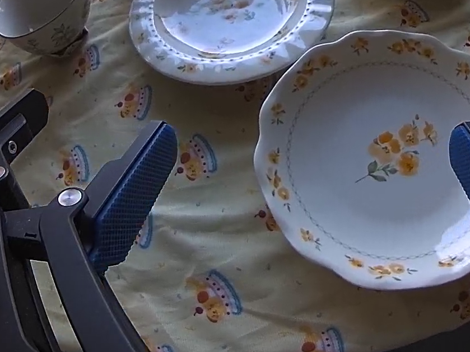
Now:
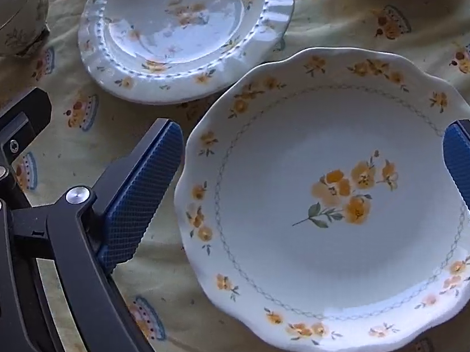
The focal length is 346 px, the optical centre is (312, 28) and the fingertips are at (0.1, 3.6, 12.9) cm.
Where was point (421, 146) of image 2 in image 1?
[452, 108]
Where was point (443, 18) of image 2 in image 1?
[454, 9]
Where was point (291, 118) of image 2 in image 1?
[343, 91]
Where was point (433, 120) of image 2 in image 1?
[460, 86]
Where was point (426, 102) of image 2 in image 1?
[453, 72]
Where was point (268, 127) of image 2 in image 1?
[325, 100]
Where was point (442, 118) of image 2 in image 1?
[467, 84]
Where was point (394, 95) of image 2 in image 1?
[425, 68]
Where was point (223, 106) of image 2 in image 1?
[287, 81]
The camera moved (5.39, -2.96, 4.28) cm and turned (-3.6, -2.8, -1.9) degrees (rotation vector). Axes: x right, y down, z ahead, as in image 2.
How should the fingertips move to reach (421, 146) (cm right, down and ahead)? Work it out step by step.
Same point in image 1: (452, 108)
Lens distortion: large, but it has little effect on this depth
With the camera's turn undone = (452, 108) rotated by (3.6, 2.8, 1.9) degrees = (468, 92)
Shift in y = 92 - 146 = -54 px
Pixels from centre = 92 - 28 = 64 px
Depth = (focal length * move down - pixels from centre * move ahead) / shift = (346 * (-2.96) - 64 * 4.28) / (-54) = (-1024.16 - 273.92) / (-54) = -1298.08 / (-54) = 24.0 cm
Right of the camera: about 8.1 cm
Down from the camera: about 8.9 cm
Offset = (right, down, depth) - fingertips = (8.1, 8.9, 24.0) - (0.1, 3.6, 12.9) = (8.0, 5.3, 11.1) cm
Between the fingers? no
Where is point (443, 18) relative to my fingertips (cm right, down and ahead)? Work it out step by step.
Same point in image 1: (454, 9)
Lens distortion: too large to triangulate
Depth: about 32.3 cm
Right of the camera: about 12.9 cm
Down from the camera: about -1.0 cm
Offset = (right, down, depth) - fingertips = (12.9, -1.0, 32.3) - (0.1, 3.6, 12.9) = (12.8, -4.6, 19.4) cm
Between the fingers? no
